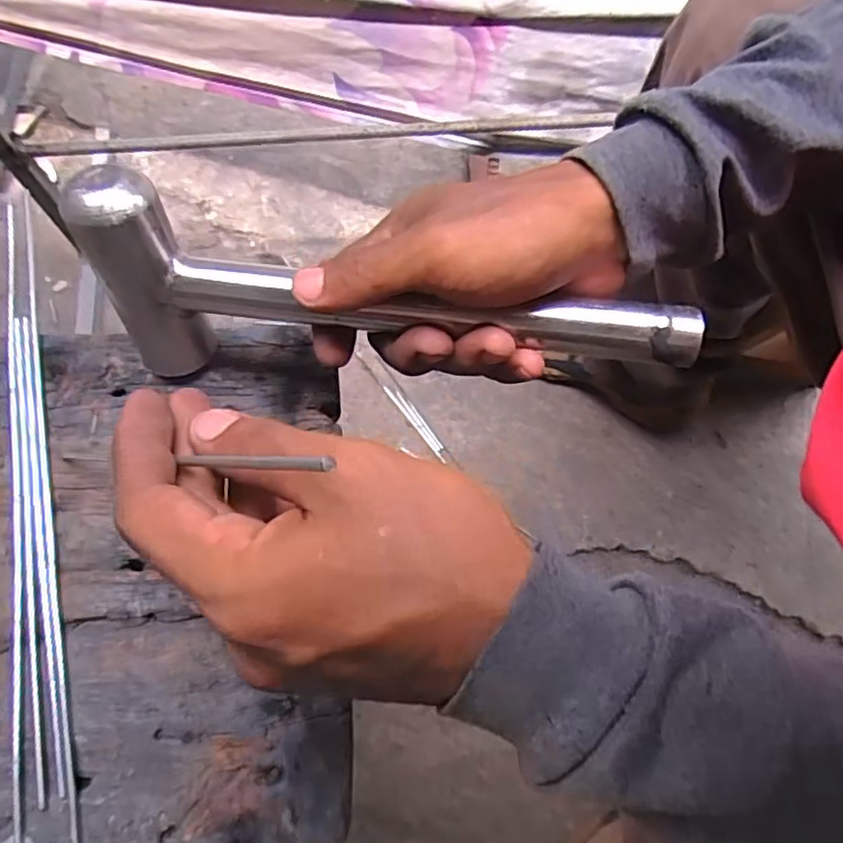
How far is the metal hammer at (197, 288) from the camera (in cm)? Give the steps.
Edges: (59, 204), (693, 365)
Actual size across the line of sight ~ 28.5 cm
Size in pixels = sqrt((693 - 59)**2 + (365 - 204)**2) = 654 px
Focal length ~ 630 px
Distance from the camera = focal length * actual size / size in pixels = 630 * 28.5 / 654 = 27.5 cm
